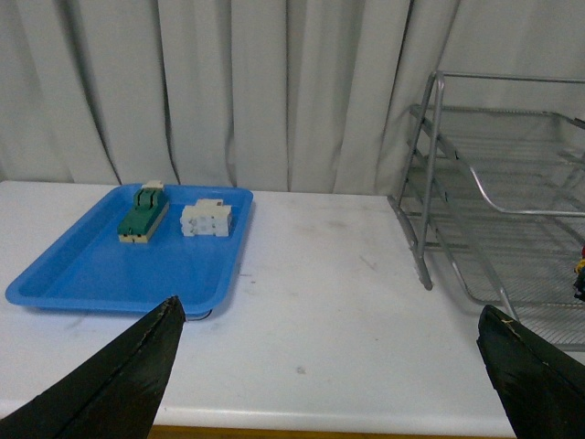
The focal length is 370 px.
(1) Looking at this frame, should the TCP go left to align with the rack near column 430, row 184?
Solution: no
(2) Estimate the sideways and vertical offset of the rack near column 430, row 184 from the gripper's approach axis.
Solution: right 17.7 cm, down 12.8 cm
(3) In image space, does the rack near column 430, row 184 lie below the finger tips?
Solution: no
